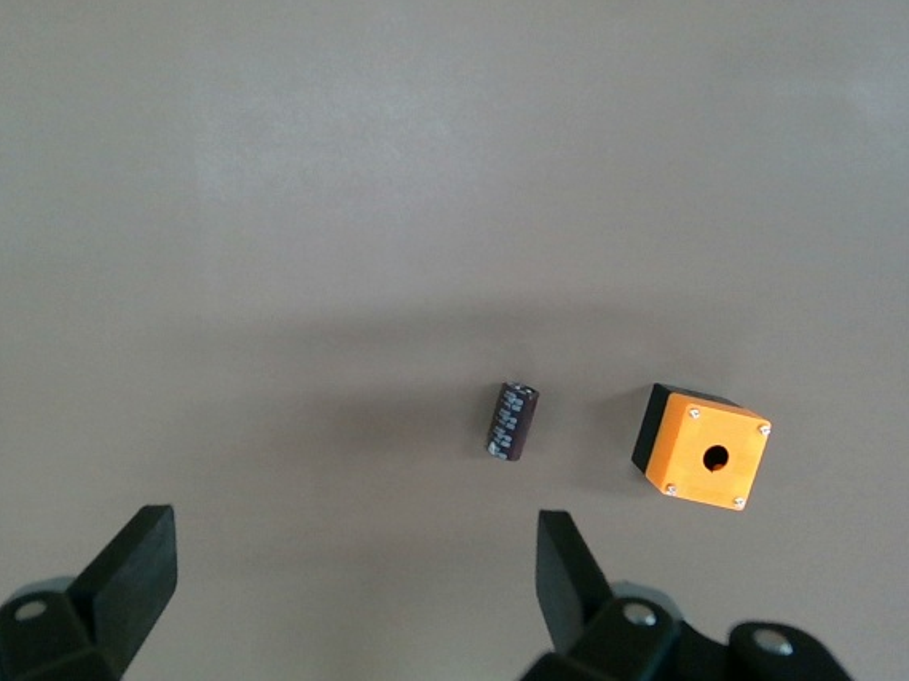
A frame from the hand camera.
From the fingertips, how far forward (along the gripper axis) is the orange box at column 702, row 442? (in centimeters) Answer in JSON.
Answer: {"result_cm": 30.7}
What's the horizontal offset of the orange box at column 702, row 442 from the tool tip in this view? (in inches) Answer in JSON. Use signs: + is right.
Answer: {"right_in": 9.8}
